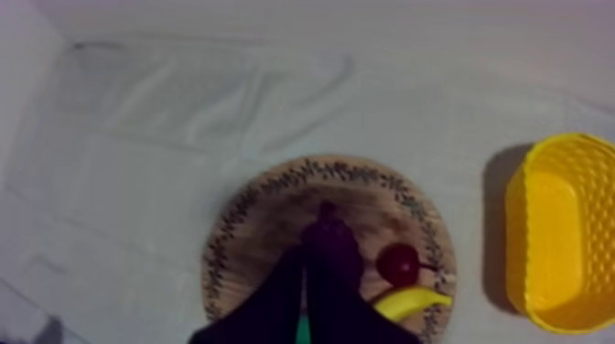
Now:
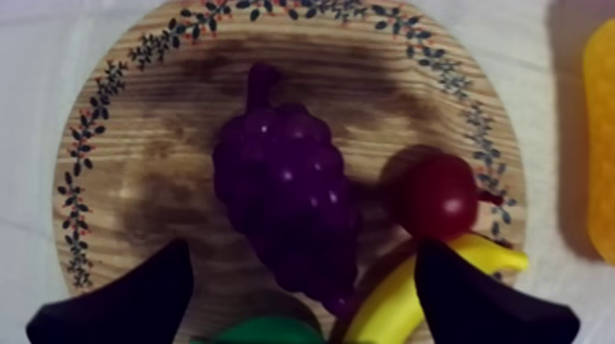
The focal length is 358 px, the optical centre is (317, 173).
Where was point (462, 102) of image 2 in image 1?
[421, 222]
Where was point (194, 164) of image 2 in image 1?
[288, 243]
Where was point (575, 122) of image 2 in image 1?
[496, 231]
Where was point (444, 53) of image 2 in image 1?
[414, 198]
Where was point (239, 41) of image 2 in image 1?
[316, 188]
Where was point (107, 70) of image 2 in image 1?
[247, 191]
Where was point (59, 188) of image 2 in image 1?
[210, 246]
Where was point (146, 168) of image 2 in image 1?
[263, 243]
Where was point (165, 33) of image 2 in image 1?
[280, 179]
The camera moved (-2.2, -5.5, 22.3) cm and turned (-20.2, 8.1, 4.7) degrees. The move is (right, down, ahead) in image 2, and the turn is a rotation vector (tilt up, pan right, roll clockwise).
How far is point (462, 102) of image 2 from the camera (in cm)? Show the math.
In image 1: (421, 222)
Lens distortion: too large to triangulate
Estimated depth ≈ 19.6 cm
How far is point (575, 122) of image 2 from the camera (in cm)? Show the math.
In image 1: (496, 231)
Lens distortion: too large to triangulate
Estimated depth ≈ 21.0 cm
